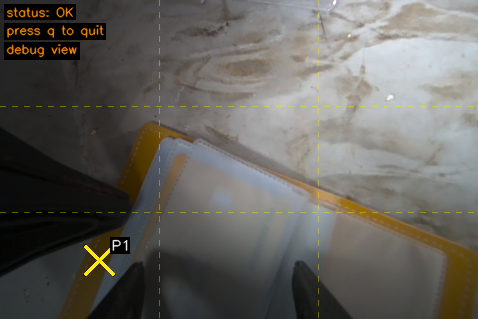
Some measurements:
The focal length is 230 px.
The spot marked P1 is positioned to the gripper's left.
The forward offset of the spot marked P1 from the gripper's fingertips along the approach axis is 13 mm.
